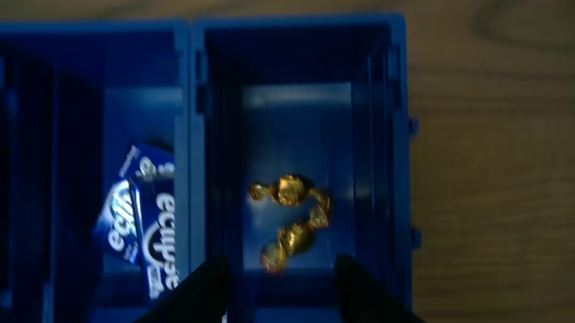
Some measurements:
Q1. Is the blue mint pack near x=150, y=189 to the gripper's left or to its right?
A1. Left

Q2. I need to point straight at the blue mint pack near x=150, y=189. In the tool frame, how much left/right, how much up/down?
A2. Left 8.2 cm / down 2.2 cm

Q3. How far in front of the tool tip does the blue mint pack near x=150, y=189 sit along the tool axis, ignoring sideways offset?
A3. 7.1 cm

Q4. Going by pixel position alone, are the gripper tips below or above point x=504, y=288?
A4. Above

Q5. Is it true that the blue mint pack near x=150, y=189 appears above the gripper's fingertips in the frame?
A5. Yes

